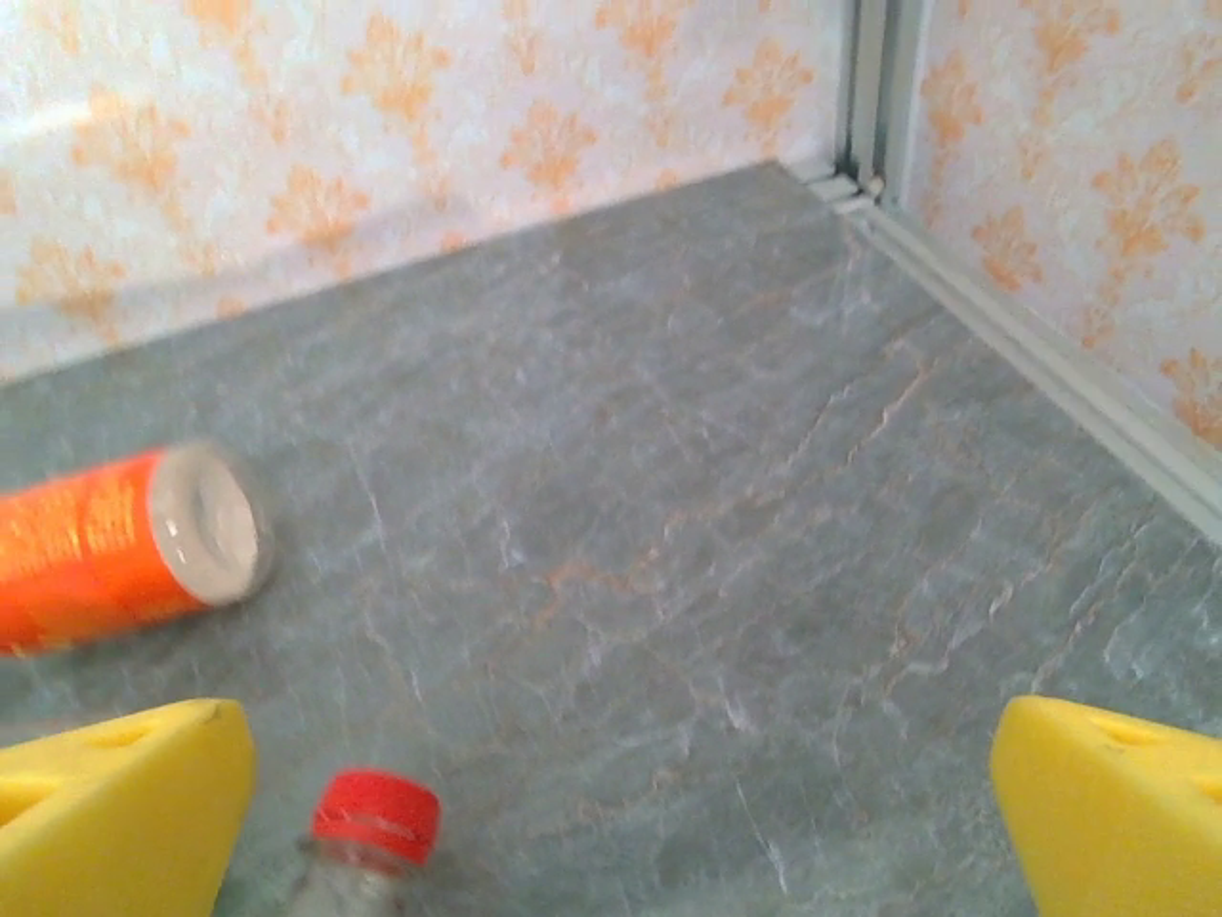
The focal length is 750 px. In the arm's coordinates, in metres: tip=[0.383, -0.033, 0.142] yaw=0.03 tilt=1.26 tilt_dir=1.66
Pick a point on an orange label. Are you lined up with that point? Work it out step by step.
Orange label: at (86, 574)
Going straight down, the gripper lands: below the picture
Error right in the picture ≈ -0.187 m
Error up in the picture ≈ 0.100 m
Picture right, in the arm's axes = (cos(yaw), sin(yaw)) = (cos(0.03), sin(0.03)) = (1.000, 0.030)
Picture up, in the arm's axes = (-sin(yaw), cos(yaw)) = (-0.030, 1.000)
Move = error right × picture right + error up × picture up = -0.187 × (1.000, 0.030) + 0.100 × (-0.030, 1.000) = (-0.190, 0.094) m
Target = tip + move = (0.383, -0.033) + (-0.190, 0.094) = (0.193, 0.061) m
Length of the move = √((-0.190)² + 0.094²) = 0.212 m
Lined up (within 0.02 m)? 0.212 ≥ 0.02, so no
